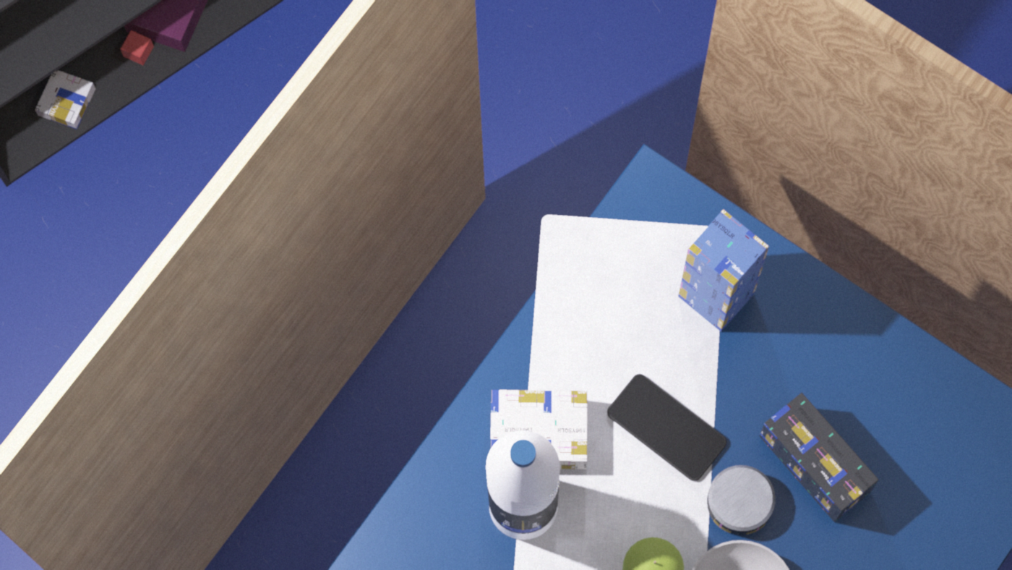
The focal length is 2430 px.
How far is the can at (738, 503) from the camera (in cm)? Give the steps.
True span ≈ 8.8 cm
Opposite edges: (725, 530), (756, 468)
Apparent span = √((756 - 725)² + (530 - 468)²) = 69 px
Distance from the camera = focal length · true span / apparent span = 2430 · 8.8 / 69 = 309.9 cm
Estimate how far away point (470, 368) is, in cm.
394.2
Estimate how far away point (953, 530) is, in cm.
310.7
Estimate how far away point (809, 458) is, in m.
3.059
